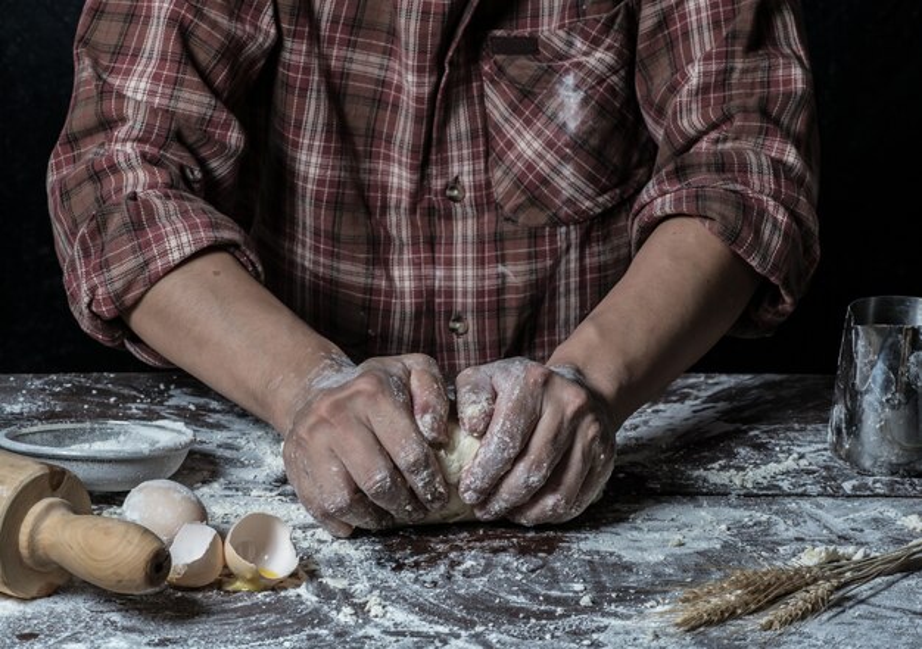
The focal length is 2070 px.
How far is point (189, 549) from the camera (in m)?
1.31
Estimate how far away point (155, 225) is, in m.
1.55
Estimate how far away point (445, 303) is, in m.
1.81
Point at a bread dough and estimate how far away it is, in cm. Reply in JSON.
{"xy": [452, 474], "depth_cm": 140.2}
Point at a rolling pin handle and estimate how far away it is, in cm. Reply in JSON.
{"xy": [93, 548], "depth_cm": 123.9}
